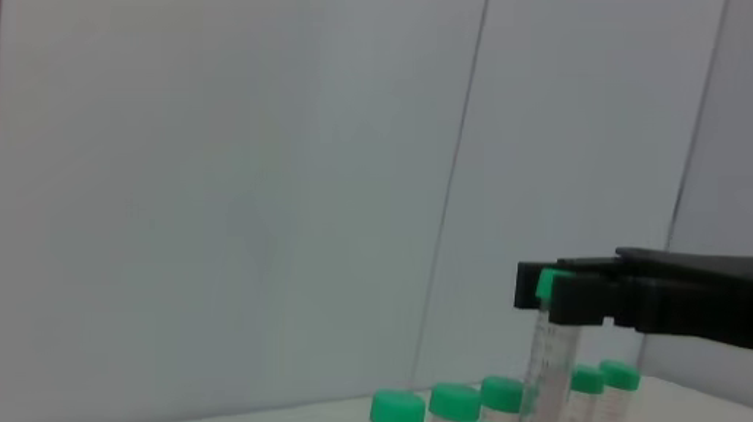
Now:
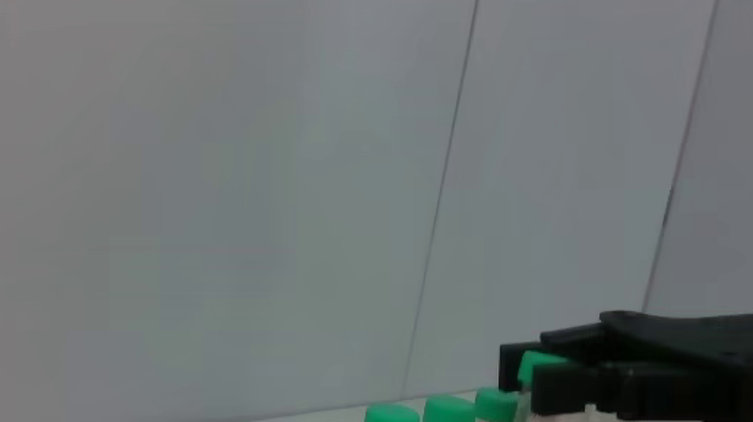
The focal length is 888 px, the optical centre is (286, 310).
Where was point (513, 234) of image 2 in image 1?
[522, 226]
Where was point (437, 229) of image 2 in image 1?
[445, 221]
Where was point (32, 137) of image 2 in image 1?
[44, 128]
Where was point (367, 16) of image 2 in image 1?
[376, 8]
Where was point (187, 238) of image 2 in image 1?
[197, 229]
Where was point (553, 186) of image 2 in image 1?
[561, 178]
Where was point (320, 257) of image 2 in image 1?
[329, 248]
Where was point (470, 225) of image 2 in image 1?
[478, 217]
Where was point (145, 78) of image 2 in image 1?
[155, 69]
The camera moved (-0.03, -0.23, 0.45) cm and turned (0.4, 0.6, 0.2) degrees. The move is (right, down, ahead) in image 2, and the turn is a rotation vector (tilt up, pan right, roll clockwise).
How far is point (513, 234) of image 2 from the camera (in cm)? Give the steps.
Match in image 1: (522, 226)
Lens distortion: small
Corrected for the turn = (522, 226) rotated by (-0.4, -0.6, -0.2) degrees = (512, 232)
Disparity in y = 232 - 234 = -2 px, too small to triangulate
Depth by eye ~ 81.0 cm
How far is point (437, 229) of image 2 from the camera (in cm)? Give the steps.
Match in image 1: (445, 221)
Lens distortion: small
Corrected for the turn = (445, 221) rotated by (-0.4, -0.6, -0.2) degrees = (435, 227)
Disparity in x = 435 - 437 = -2 px, too small to triangulate
Depth by eye ~ 73.9 cm
